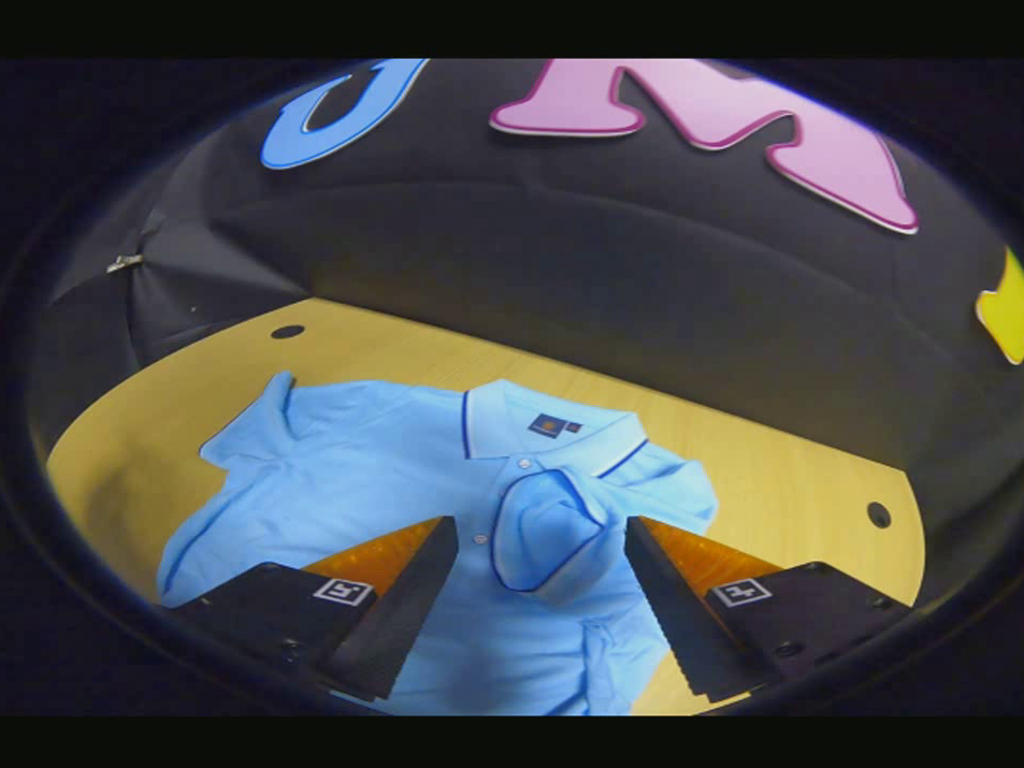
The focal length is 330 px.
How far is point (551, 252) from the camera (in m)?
0.29
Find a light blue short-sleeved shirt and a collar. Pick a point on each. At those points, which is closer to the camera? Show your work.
Light blue short-sleeved shirt: at (360, 458), depth ≈ 24.0 cm
Collar: at (599, 449), depth ≈ 29.5 cm
Compare the depths: 24.0 < 29.5
Answer: light blue short-sleeved shirt
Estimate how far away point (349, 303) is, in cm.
46.6
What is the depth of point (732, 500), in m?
0.28
